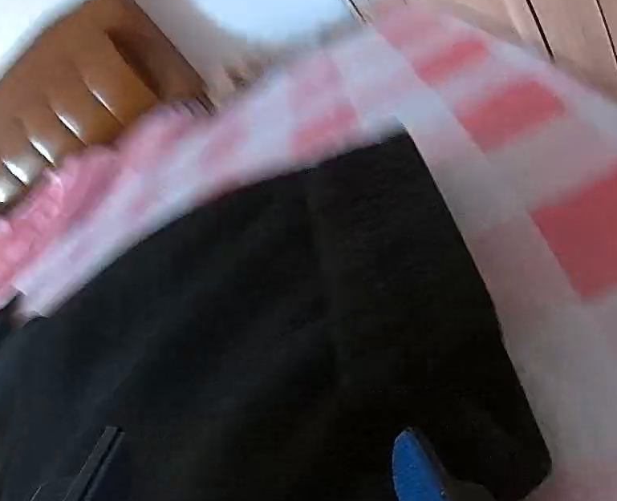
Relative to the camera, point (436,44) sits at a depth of 389 mm.
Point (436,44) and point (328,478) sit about 368 mm from each other.
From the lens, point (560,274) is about 163 mm away.
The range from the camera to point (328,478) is 132 mm.
